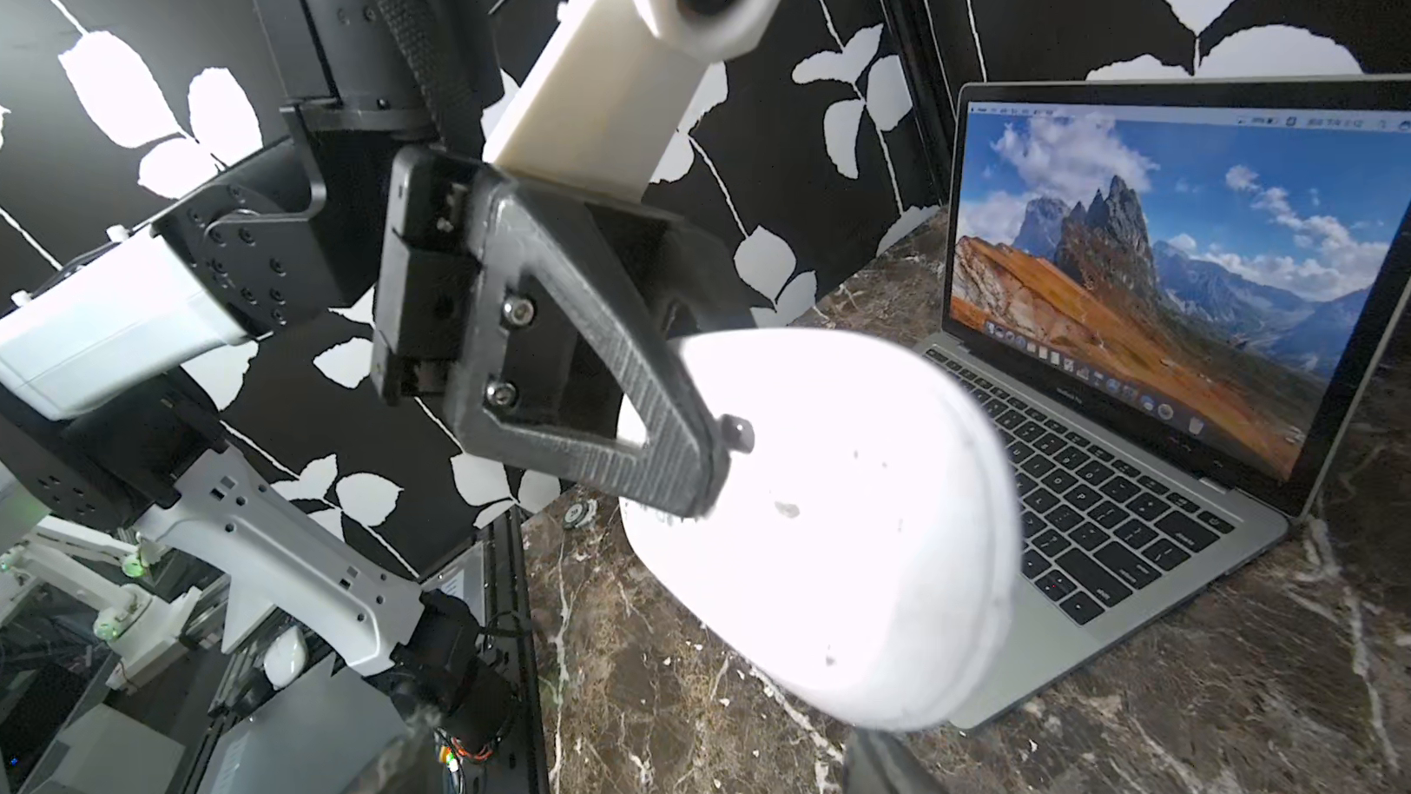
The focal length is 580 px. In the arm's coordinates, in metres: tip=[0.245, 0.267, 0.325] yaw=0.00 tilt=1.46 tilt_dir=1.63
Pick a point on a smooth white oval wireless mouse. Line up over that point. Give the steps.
Smooth white oval wireless mouse: at (846, 535)
Where the gripper would land: below the picture
Error right in the picture ~ 0.044 m
Error up in the picture ~ 0.010 m
Picture right, in the arm's axes = (cos(yaw), sin(yaw)) = (cos(0.00), sin(0.00)) = (1.000, 0.000)
Picture up, in the arm's axes = (-sin(yaw), cos(yaw)) = (0.000, 1.000)
Move = error right * picture right + error up * picture up = 0.044 * (1.000, 0.000) + 0.010 * (0.000, 1.000) = (0.044, 0.010) m
Target = tip + move = (0.245, 0.267) + (0.044, 0.010) = (0.289, 0.277) m
Distance to move = sqrt(0.044**2 + 0.010**2) = 0.045 m
Lined up before moving (within 0.02 m)? 0.045 >= 0.02, so no
